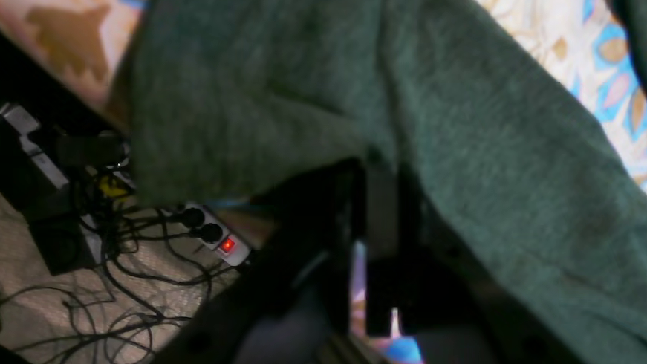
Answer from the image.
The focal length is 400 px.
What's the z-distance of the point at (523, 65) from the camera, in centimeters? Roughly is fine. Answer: roughly 12 cm
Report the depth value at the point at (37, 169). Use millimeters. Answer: roughly 692 mm
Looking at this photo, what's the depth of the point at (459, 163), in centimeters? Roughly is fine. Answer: roughly 12 cm
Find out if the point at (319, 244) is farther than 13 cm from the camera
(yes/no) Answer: no
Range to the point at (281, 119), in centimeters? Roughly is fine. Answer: roughly 10 cm
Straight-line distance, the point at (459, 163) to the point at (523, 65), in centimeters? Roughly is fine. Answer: roughly 4 cm
